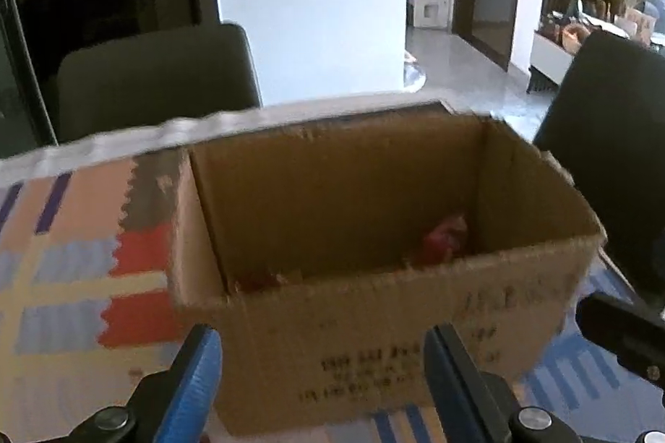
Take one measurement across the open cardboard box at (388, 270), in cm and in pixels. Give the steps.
Actual span ~ 20.2 cm
Opposite edges: (360, 119), (414, 403)
Span in pixels = sqrt((414 - 360)**2 + (403 - 119)**2) = 289 px
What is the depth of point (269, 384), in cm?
23.6
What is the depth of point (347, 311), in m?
0.202
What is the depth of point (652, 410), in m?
0.265
